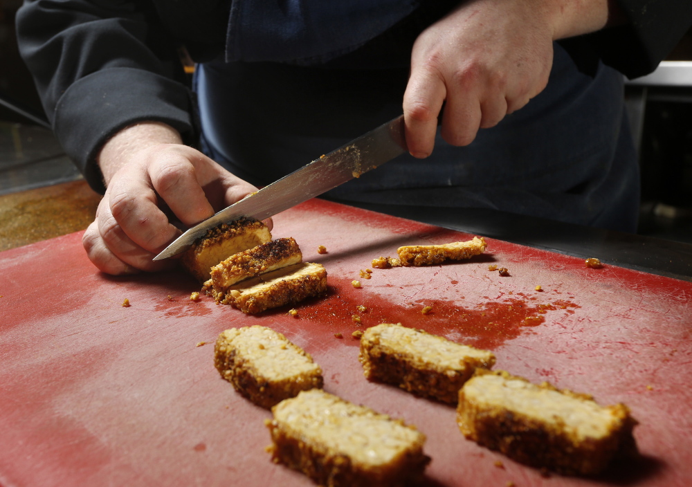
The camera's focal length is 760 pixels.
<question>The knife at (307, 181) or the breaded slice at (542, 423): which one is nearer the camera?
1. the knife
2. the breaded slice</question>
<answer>2. the breaded slice</answer>
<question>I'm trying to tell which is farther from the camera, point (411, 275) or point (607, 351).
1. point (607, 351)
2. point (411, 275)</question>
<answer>2. point (411, 275)</answer>
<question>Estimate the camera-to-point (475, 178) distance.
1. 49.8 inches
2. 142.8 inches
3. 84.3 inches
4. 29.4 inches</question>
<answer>4. 29.4 inches</answer>
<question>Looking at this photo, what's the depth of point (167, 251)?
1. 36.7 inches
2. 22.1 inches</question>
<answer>2. 22.1 inches</answer>
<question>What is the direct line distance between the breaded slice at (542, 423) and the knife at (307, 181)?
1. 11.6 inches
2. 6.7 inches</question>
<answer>1. 11.6 inches</answer>
